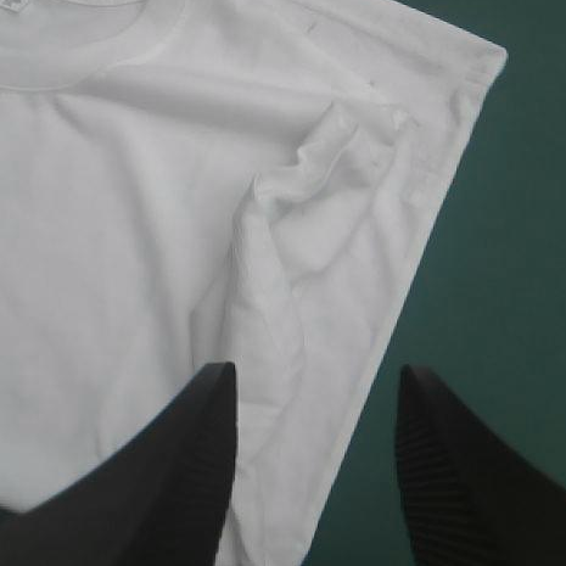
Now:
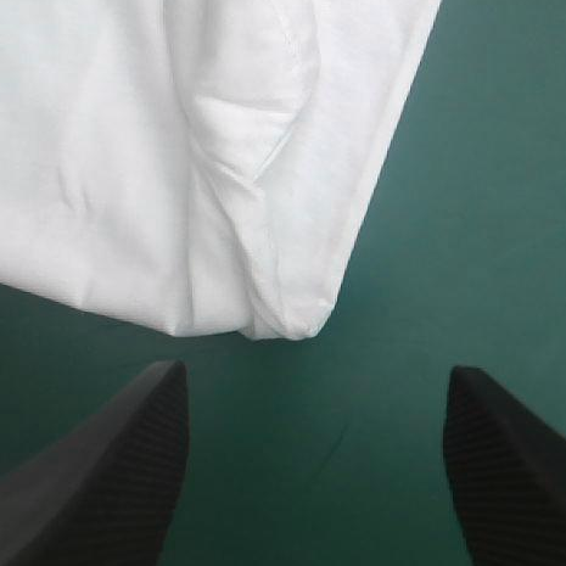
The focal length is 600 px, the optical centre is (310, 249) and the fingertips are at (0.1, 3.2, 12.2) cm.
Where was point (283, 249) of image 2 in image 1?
[269, 502]
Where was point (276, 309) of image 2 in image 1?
[259, 562]
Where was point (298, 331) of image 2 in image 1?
out of view
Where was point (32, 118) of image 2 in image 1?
[81, 391]
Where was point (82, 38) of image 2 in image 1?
[126, 332]
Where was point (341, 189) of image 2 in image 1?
[319, 451]
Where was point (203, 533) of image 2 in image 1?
out of view
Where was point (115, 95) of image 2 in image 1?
[146, 375]
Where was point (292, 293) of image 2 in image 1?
[274, 540]
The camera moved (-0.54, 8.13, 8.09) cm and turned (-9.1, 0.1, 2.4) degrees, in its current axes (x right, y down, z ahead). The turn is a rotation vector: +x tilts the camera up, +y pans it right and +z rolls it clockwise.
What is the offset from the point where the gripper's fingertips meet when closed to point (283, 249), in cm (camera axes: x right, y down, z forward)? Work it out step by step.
Same point in image 1: (269, 502)
Lens distortion: small
With the camera's turn undone = (269, 502) rotated by (9.1, -0.1, -2.4) degrees = (278, 397)
Disparity in y = 397 - 249 = 148 px
Pixels from centre = 397 - 249 = 148 px
Depth = (focal length · move down - pixels from centre · move ahead) / disparity = (600 · 8.13 - 148 · 8.09) / 148 = (4878 - 1197.32) / 148 = 3680.68 / 148 = 24.9 cm
Right of the camera = (x - centre x) · depth / focal length = (283 - 310) · 24.9 / 600 = -1.1 cm
Down from the camera = (y - centre y) · depth / focal length = (249 - 249) · 24.9 / 600 = 0.0 cm
Offset = (right, down, depth) - fingertips = (-1.1, 0.0, 24.9) - (0.1, 3.2, 12.2) = (-1.2, -3.2, 12.7) cm
Between the fingers? no
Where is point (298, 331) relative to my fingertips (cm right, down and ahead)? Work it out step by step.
Same point in image 1: out of view, so can't triangulate
Depth by eye ≈ 25.1 cm
Right of the camera = (x - centre x) · depth / focal length = (298 - 310) · 25.1 / 600 = -0.5 cm
Down from the camera = (y - centre y) · depth / focal length = (331 - 249) · 25.1 / 600 = 3.4 cm
Offset = (right, down, depth) - fingertips = (-0.5, 3.4, 25.1) - (0.1, 3.2, 12.2) = (-0.6, 0.2, 12.9) cm
Between the fingers? no
